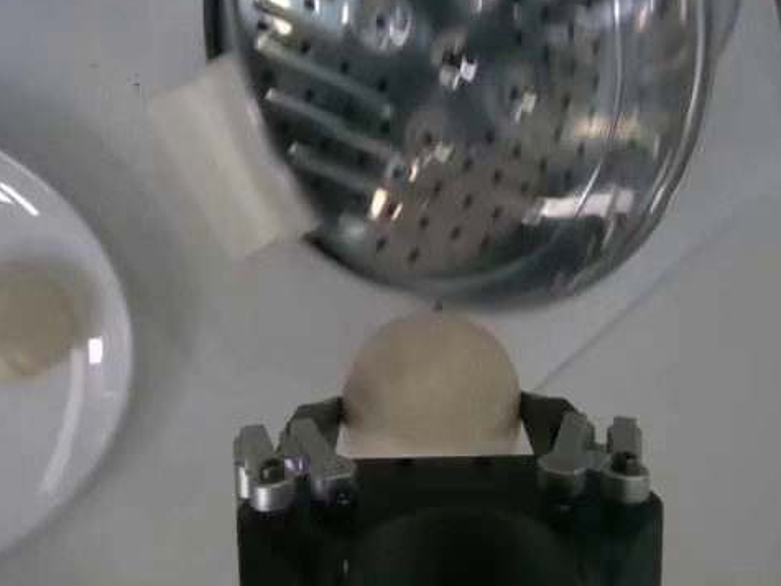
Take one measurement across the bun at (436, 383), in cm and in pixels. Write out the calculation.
Actual size ≈ 7.6 cm
Endpoints: (346, 383), (518, 383)
Size in pixels = 518 − 346 = 172 px
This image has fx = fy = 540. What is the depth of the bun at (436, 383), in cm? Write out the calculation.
Depth = focal length × actual size ÷ size in pixels = 540 × 7.6 ÷ 172 = 23.9 cm
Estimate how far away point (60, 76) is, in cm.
36.8
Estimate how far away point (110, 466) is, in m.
0.405
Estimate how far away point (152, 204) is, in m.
0.403
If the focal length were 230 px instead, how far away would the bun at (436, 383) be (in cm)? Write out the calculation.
Depth = focal length × actual size ÷ size in pixels = 230 × 7.6 ÷ 172 = 10.2 cm
